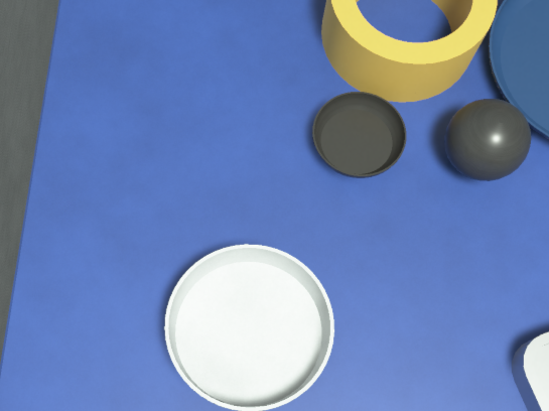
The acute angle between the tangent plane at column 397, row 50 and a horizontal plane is 0 degrees.
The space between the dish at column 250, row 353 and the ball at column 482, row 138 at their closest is 4.6 inches.
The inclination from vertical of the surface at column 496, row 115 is 79 degrees.
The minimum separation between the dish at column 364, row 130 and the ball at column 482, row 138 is 0.9 inches.
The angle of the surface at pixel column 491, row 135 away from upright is 66 degrees.
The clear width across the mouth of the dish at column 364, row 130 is 2.3 inches.
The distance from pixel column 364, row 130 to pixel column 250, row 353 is 6.6 inches.
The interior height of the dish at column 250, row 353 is 0.8 inches.
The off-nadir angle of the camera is 21 degrees.
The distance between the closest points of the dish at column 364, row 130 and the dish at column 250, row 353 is 2.7 inches.
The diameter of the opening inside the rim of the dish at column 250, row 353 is 3.7 inches.
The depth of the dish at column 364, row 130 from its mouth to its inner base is 0.5 inches.
